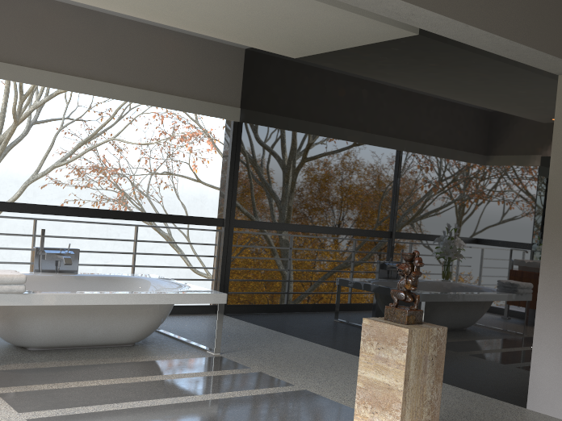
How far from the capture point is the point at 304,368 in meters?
5.58

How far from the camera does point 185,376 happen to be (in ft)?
16.5

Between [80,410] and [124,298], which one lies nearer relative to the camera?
[80,410]

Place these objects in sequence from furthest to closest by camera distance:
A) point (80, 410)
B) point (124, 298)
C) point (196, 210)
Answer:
point (196, 210) > point (124, 298) > point (80, 410)

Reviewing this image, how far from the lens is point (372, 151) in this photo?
248 inches

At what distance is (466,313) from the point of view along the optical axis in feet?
17.6

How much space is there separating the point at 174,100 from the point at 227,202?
4.18 feet

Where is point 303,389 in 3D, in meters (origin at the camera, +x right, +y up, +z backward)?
(0.15, -1.24, -4.92)

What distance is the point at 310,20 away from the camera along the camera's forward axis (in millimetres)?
5861

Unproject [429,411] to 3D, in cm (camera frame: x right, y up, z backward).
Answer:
(75, -102, -357)

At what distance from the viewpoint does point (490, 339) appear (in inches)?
203

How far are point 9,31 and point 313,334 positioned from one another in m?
3.94

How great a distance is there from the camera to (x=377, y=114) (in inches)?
248

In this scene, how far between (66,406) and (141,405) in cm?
42

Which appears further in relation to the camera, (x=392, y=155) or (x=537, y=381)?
(x=392, y=155)

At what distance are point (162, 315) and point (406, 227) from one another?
2137 mm

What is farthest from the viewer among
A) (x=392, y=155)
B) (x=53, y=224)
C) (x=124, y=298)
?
(x=53, y=224)

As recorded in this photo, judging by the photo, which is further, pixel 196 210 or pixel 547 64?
pixel 196 210

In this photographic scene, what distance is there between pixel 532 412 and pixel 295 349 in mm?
2224

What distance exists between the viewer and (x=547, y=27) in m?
4.33

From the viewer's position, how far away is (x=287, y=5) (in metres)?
5.50

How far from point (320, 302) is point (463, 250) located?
1.74m

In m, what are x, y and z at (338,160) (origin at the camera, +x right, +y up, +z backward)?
(0.54, 0.46, -6.67)
